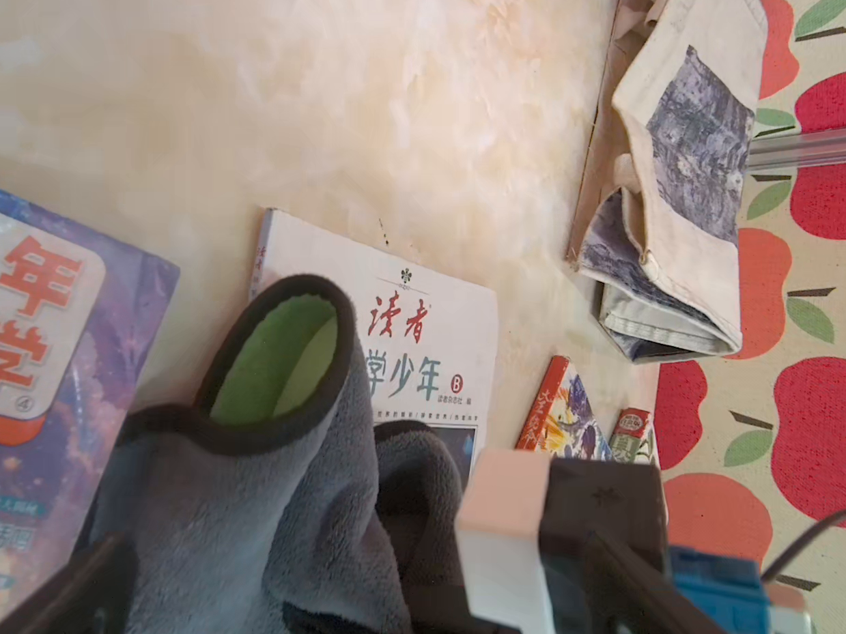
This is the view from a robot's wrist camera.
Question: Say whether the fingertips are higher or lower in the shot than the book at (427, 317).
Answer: lower

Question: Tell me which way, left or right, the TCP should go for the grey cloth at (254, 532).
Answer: left

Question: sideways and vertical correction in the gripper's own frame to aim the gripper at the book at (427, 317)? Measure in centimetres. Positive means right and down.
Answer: +4.1, +4.9

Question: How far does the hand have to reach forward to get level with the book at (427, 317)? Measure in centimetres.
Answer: 17.2

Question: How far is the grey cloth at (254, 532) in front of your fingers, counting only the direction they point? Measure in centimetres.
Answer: 3.3

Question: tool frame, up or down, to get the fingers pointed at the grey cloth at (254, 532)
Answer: down

